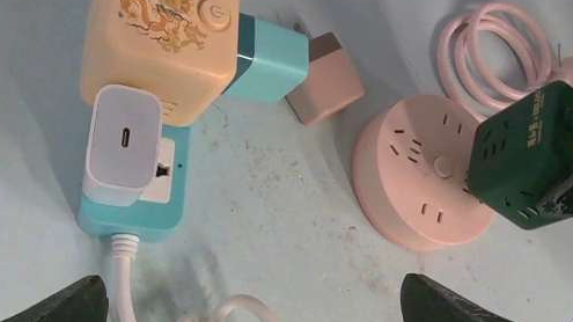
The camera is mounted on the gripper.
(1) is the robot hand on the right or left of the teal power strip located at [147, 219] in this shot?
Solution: Right.
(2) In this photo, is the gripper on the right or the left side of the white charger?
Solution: Right.
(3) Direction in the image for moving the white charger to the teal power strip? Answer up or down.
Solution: Down.
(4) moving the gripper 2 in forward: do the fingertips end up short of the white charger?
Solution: Yes.
